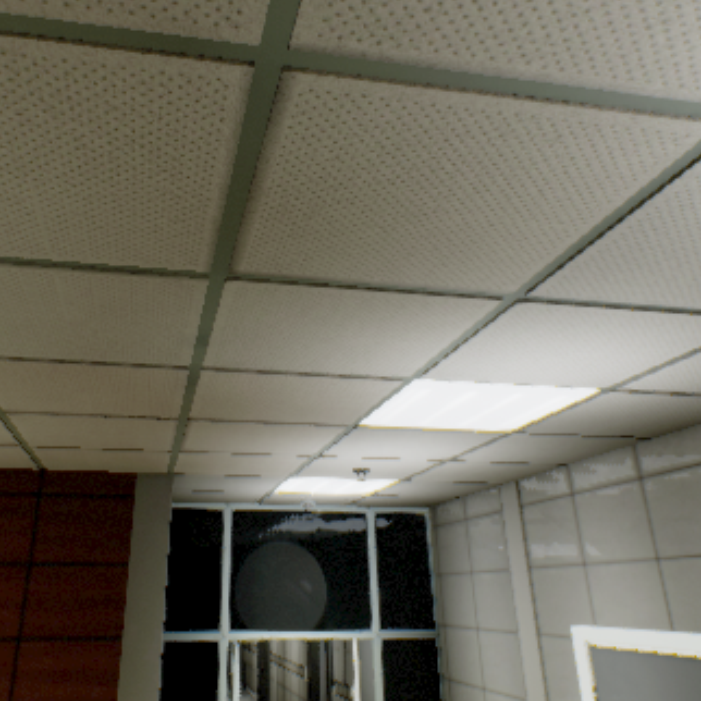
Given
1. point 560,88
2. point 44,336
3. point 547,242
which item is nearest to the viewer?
point 560,88

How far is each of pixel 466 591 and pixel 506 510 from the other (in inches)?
48.9

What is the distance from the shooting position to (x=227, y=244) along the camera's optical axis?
1975mm

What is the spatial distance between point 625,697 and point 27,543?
4.31m

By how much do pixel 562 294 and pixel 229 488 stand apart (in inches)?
193

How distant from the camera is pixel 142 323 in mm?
2512

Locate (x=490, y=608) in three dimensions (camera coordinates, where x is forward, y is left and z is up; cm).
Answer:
(690, -124, -230)

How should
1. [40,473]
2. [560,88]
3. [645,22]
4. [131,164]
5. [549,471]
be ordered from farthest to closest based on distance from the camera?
1. [549,471]
2. [40,473]
3. [131,164]
4. [560,88]
5. [645,22]

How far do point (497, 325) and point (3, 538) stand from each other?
14.5 ft

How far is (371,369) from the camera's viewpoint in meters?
3.15

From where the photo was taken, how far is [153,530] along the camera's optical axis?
18.4 feet

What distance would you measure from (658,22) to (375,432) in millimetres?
3391

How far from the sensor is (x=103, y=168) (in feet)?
5.07

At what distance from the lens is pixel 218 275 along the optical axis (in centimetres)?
217

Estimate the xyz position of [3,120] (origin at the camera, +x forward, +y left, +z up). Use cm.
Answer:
(135, 73, 48)

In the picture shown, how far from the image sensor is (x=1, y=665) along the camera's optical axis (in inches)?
200

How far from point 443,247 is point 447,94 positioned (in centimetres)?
69

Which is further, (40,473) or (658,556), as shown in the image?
(40,473)

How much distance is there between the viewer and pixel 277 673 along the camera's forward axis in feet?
54.5

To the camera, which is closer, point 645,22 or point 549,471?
point 645,22

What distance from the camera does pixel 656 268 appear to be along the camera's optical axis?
223 cm

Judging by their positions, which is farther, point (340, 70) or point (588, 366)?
point (588, 366)

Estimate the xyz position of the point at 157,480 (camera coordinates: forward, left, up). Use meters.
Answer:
(5.72, 1.59, -1.03)
